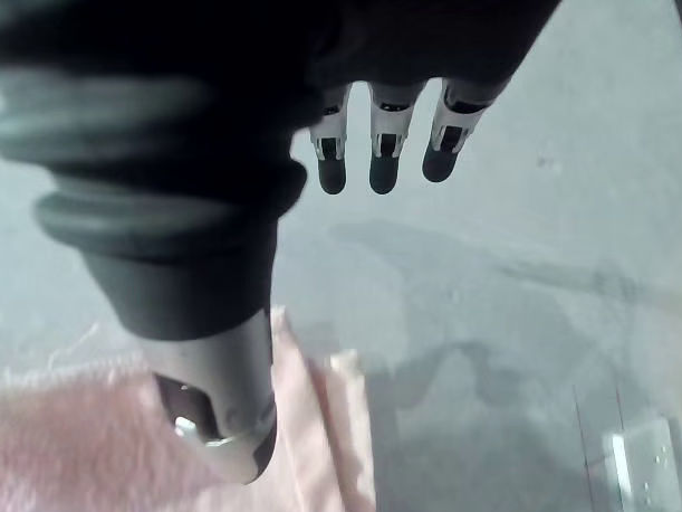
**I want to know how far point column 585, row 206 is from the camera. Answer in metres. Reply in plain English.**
About 0.370 meters from the camera.

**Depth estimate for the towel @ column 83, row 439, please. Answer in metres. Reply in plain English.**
0.145 meters.

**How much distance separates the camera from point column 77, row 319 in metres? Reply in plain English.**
0.156 meters.

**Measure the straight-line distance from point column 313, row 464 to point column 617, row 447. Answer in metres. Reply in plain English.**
Estimated: 0.303 meters.

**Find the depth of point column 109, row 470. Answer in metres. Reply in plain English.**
Around 0.146 meters.

